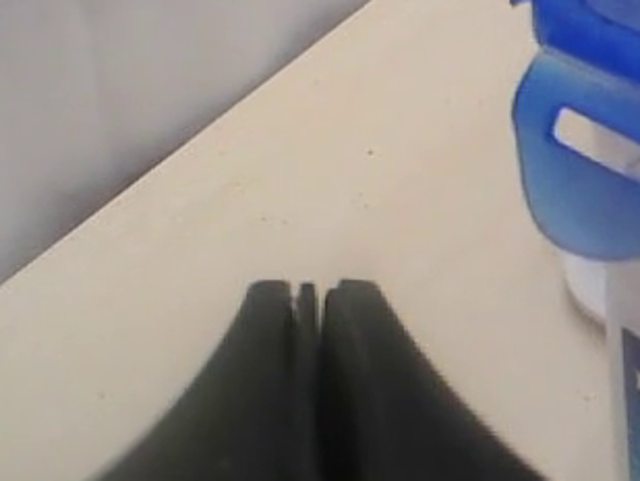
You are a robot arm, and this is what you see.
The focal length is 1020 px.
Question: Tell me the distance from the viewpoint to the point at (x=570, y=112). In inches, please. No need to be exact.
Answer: 6

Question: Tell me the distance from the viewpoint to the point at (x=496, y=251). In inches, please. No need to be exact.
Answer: 16

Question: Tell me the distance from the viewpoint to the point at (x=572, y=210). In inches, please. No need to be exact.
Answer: 6

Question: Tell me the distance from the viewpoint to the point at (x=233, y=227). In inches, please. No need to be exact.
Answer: 18

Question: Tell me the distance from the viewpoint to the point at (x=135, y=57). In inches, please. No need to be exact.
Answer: 19

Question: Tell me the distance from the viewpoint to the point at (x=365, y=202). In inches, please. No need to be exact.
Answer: 18

